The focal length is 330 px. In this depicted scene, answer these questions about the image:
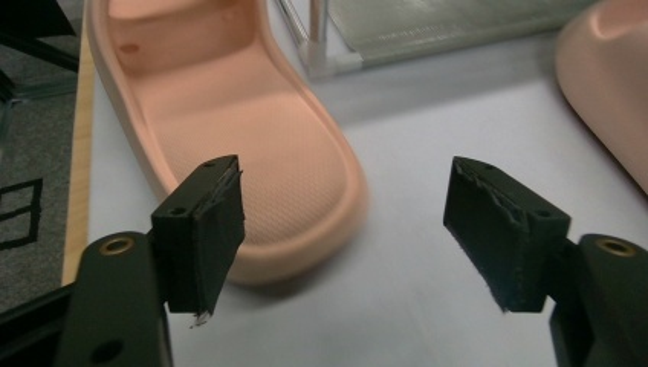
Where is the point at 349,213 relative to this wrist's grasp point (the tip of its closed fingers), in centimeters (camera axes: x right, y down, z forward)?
(0.3, 0.7, 4.8)

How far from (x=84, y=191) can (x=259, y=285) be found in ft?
0.347

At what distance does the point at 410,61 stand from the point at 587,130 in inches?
4.60

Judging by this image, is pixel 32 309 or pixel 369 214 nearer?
pixel 32 309

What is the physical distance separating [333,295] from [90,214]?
0.125m

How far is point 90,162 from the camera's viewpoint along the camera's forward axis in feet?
0.585

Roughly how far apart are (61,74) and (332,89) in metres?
1.361

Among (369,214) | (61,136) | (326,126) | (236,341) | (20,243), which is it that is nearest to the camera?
(236,341)

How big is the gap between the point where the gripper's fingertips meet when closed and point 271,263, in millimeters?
50

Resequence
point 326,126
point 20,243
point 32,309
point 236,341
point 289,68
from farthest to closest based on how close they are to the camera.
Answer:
point 20,243 → point 289,68 → point 326,126 → point 236,341 → point 32,309

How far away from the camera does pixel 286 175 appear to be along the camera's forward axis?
17.5cm

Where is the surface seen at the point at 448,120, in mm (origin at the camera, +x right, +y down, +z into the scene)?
(75, -39, 200)

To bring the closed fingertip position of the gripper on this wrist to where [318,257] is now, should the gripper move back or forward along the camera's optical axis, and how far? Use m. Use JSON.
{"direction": "forward", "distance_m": 0.039}

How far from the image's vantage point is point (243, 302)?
5.61 inches

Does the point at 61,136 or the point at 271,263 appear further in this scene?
the point at 61,136

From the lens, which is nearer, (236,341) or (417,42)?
(236,341)

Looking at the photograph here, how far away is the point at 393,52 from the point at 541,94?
0.329ft

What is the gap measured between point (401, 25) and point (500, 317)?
202mm

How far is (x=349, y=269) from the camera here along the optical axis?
15.1cm

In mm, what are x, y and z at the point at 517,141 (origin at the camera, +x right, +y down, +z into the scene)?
(113, -25, 194)

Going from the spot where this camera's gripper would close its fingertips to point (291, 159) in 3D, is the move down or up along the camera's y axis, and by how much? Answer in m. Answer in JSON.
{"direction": "up", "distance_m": 0.020}

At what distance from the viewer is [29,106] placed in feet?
3.537

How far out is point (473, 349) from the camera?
136 mm

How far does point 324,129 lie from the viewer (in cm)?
19.2

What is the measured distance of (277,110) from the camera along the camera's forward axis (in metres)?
0.198

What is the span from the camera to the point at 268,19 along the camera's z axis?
0.228m

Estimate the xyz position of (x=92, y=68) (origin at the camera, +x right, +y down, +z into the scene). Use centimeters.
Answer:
(-15.4, -7.7, 21.9)
